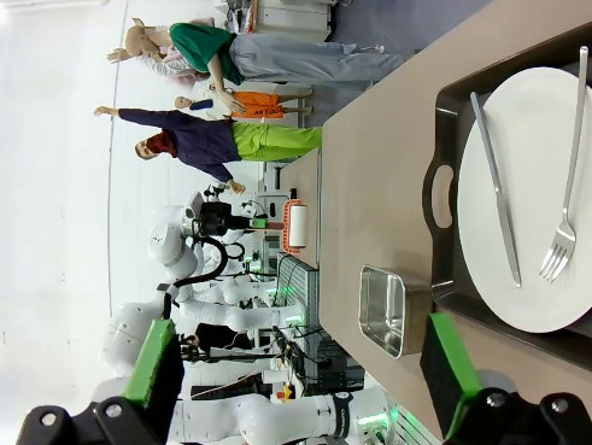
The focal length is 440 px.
estimated 3D distance, point (72, 105) to point (497, 341) (meters) = 4.88
point (287, 288) depth from viewpoint (meters) = 2.70
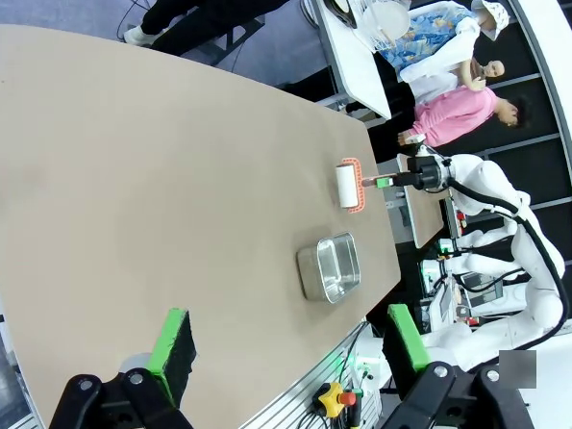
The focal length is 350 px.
estimated 3D distance, the table at pixel (122, 175) to the roller at pixel (347, 187) (meters) = 0.56
point (537, 108) depth from viewpoint (meters) = 3.32
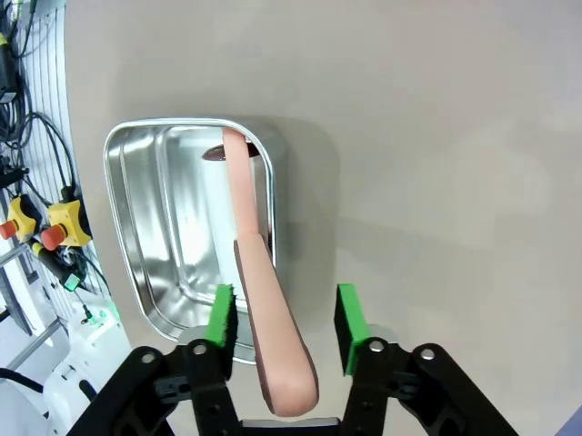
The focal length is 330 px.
estimated 3D distance, point (61, 211) to the salmon handle at pixel (258, 263) (meters) = 0.51
point (371, 263) depth from viewpoint (meters) = 0.24
